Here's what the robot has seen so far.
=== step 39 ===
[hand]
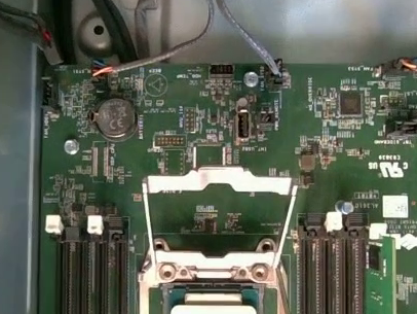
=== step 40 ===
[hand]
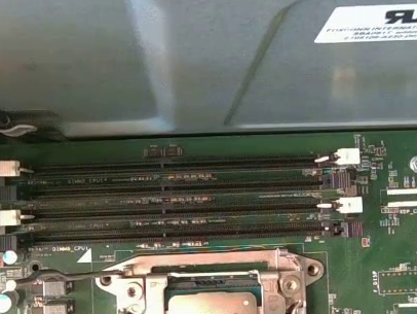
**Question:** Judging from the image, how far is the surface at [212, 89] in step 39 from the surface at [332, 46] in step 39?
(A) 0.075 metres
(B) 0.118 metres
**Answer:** (A) 0.075 metres

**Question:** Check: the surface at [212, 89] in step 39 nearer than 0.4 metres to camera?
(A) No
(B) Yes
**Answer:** (B) Yes

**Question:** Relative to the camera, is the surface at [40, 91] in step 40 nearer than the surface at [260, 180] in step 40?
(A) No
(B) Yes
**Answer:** (B) Yes

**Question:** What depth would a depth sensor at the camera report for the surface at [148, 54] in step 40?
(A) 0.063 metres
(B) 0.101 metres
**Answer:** (B) 0.101 metres

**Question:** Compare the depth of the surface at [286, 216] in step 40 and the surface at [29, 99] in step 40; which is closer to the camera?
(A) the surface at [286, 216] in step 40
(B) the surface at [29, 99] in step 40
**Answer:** (B) the surface at [29, 99] in step 40

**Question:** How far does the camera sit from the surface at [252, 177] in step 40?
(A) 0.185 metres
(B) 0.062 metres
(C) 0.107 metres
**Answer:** (A) 0.185 metres

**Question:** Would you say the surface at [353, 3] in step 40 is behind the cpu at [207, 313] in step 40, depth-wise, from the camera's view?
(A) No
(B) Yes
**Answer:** (A) No

